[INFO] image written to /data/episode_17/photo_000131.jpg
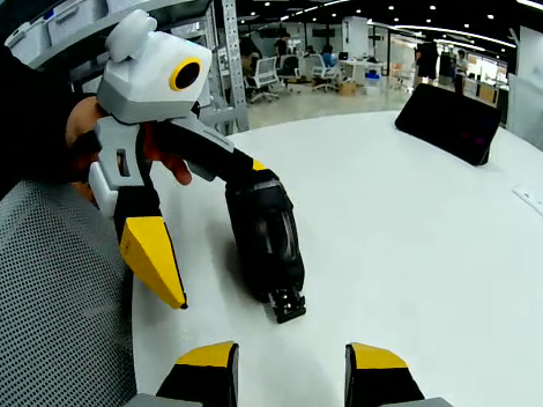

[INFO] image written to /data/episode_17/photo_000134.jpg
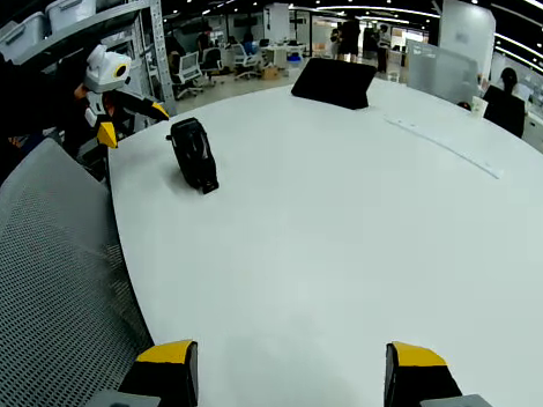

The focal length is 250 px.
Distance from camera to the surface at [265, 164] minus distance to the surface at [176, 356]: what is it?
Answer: Approximately 28.4 centimeters
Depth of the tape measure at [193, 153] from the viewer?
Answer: Approximately 32.6 centimeters
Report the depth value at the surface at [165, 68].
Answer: Approximately 95.4 centimeters
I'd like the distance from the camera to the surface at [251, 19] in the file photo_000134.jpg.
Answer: Approximately 438.0 centimeters
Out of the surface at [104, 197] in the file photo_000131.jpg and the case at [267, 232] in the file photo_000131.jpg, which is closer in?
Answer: The surface at [104, 197] in the file photo_000131.jpg
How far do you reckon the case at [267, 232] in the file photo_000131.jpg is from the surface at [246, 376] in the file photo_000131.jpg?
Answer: Approximately 10.8 centimeters
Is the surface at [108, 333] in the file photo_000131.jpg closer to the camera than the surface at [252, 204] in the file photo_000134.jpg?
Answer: Yes
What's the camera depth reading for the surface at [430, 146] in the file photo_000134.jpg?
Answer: Approximately 40.0 centimeters
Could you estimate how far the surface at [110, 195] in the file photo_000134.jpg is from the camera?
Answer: Approximately 39.0 centimeters
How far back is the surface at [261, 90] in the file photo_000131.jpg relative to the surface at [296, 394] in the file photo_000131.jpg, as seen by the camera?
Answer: Approximately 387.3 centimeters
